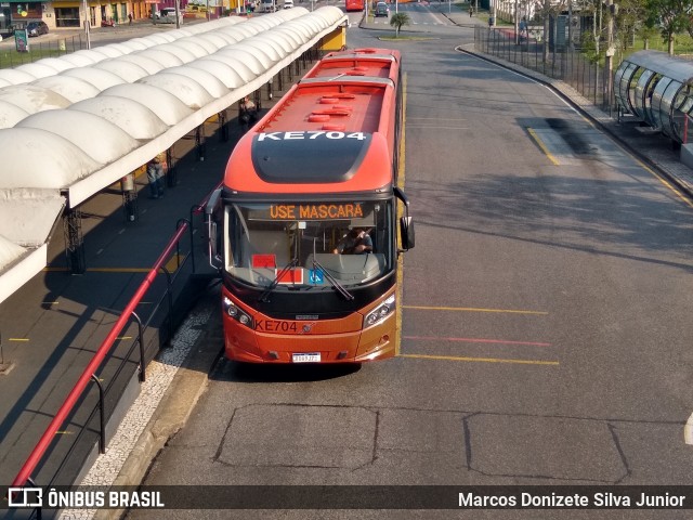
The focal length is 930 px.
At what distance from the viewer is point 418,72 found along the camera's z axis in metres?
53.7

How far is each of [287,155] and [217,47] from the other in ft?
102

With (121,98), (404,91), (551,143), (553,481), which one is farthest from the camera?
(404,91)

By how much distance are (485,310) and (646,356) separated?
9.81 feet

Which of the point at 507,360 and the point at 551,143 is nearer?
the point at 507,360

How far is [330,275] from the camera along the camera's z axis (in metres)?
12.2

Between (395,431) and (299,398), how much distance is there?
1.61 metres

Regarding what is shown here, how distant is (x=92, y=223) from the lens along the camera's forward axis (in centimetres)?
2247

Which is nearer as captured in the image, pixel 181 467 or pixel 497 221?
pixel 181 467

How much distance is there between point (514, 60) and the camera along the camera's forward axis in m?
59.8

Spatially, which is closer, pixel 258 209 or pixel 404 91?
pixel 258 209

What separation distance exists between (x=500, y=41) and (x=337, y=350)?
2458 inches

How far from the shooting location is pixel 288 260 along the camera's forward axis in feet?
40.3

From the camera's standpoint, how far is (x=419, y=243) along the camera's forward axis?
20422mm

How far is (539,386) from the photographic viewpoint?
43.0ft

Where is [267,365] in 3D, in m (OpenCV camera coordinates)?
(-1.17, 1.57, 13.77)

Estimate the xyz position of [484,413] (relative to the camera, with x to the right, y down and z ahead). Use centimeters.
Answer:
(182, 202, 1223)

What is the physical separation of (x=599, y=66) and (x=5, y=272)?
42368 millimetres

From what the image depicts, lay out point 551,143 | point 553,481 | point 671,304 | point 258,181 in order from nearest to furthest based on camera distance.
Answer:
1. point 553,481
2. point 258,181
3. point 671,304
4. point 551,143

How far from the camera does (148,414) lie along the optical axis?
39.5ft

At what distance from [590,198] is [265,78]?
1380 cm

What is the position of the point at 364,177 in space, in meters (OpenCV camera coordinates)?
(0.24, -1.11, 12.45)

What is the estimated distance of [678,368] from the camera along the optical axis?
1375 centimetres
